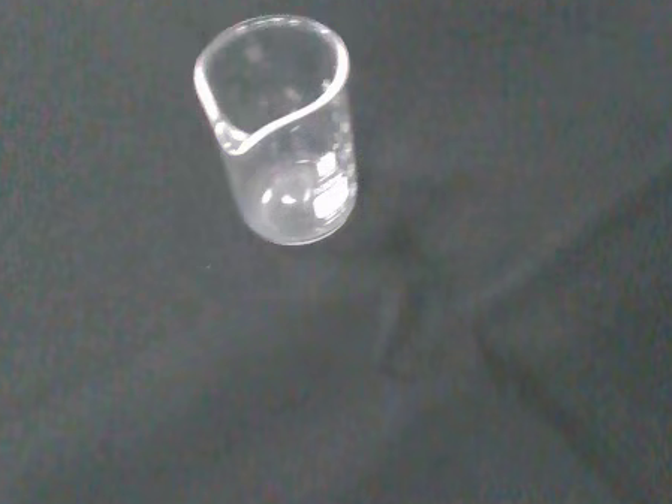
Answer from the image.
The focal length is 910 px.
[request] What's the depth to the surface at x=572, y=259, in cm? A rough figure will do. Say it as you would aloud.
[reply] thirty-seven centimetres
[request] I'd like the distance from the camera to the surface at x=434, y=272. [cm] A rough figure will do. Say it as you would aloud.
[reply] thirty-seven centimetres
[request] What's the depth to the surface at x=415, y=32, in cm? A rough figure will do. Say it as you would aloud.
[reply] forty-four centimetres
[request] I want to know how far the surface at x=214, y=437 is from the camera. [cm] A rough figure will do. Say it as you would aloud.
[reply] thirty-three centimetres
